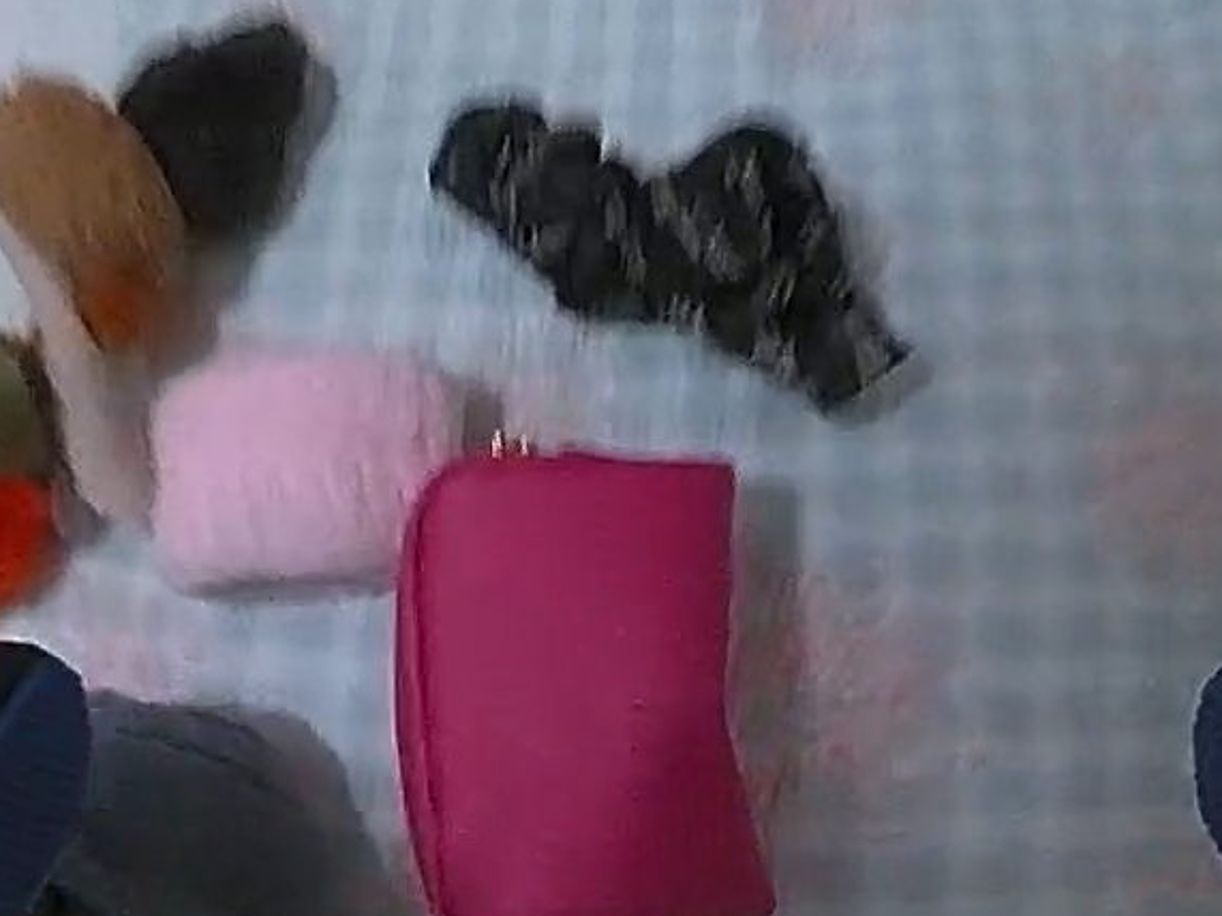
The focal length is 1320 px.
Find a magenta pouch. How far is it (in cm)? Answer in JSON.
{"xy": [583, 700], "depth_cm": 24.8}
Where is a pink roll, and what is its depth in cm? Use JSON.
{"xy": [302, 461], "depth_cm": 28.4}
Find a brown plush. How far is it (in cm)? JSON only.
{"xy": [84, 180], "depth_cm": 30.8}
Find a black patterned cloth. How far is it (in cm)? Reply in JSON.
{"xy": [675, 234], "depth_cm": 29.2}
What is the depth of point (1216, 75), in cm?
34.9
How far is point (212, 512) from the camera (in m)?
0.28
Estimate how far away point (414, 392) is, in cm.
29.6
